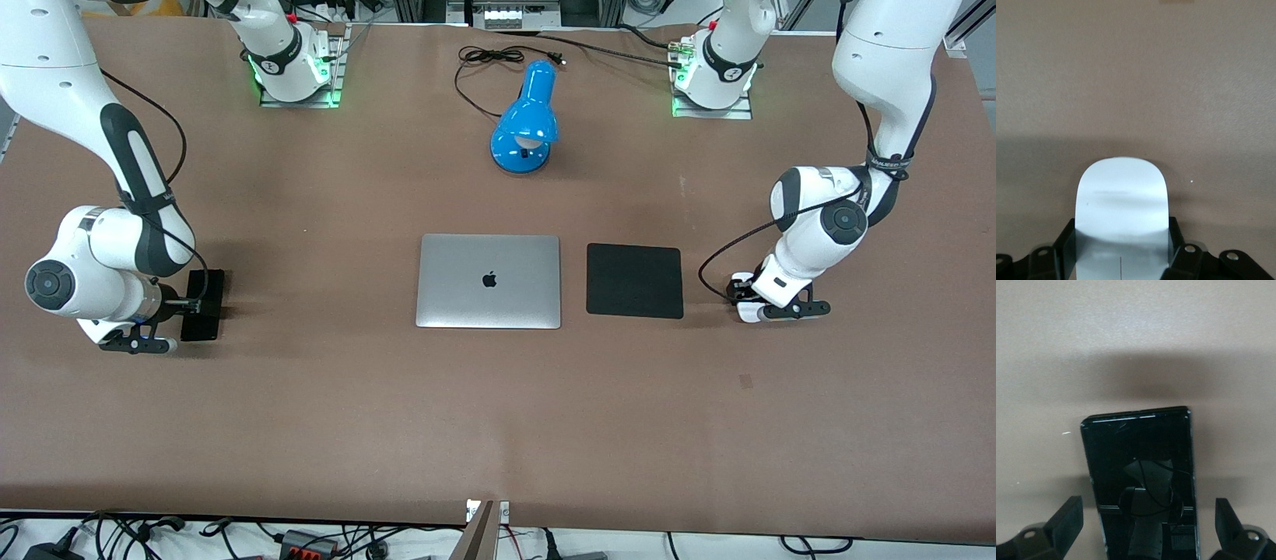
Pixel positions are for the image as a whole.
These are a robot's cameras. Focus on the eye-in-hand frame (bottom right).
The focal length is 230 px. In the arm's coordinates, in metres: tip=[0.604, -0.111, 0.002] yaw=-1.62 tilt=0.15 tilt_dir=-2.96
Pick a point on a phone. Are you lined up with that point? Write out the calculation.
Phone: at (1141, 467)
Going straight down, the gripper lands at: (1151, 503)
Offset right in the picture ≈ -0.006 m
Offset up in the picture ≈ 0.033 m
Picture right, in the arm's axes = (cos(yaw), sin(yaw)) = (cos(-1.62), sin(-1.62)) = (-0.049, -0.999)
Picture up, in the arm's axes = (-sin(yaw), cos(yaw)) = (0.999, -0.049)
Move = offset right × picture right + offset up × picture up = -0.006 × (-0.049, -0.999) + 0.033 × (0.999, -0.049) = (0.033, 0.004) m
New position = tip + move = (0.604, -0.111) + (0.033, 0.004) = (0.637, -0.107) m
Distance to move = √(0.033² + 0.004²) = 0.033 m
Lined up (within 0.02 m)? 0.033 ≥ 0.02, so no
